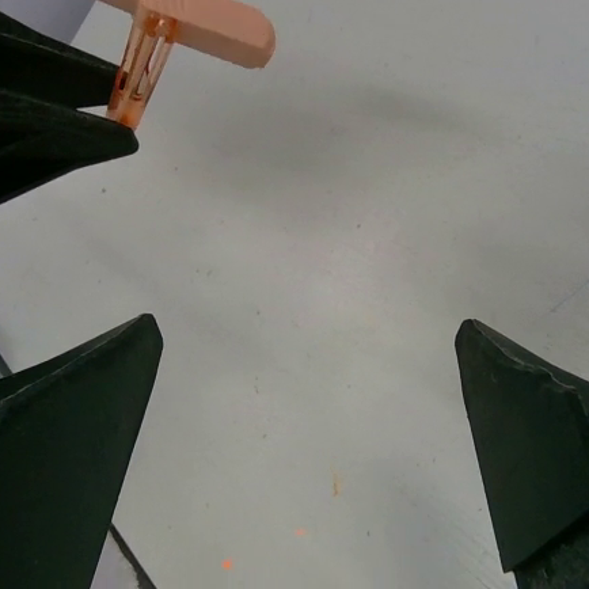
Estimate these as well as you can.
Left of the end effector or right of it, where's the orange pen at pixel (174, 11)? left
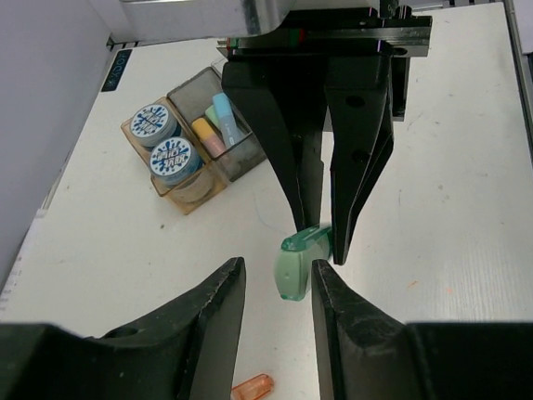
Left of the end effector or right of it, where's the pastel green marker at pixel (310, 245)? right
